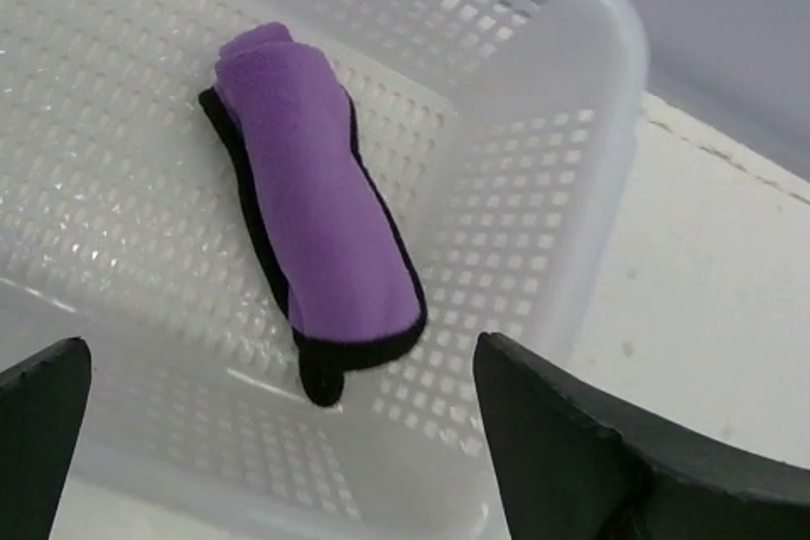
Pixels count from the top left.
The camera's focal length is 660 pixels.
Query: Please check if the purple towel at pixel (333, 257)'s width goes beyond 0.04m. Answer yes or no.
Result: Yes
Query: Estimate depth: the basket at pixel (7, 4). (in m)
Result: ~0.31m
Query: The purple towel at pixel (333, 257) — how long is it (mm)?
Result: ~158mm
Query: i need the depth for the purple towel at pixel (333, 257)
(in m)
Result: ~0.29m
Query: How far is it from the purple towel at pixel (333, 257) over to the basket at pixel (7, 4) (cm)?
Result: ~20cm
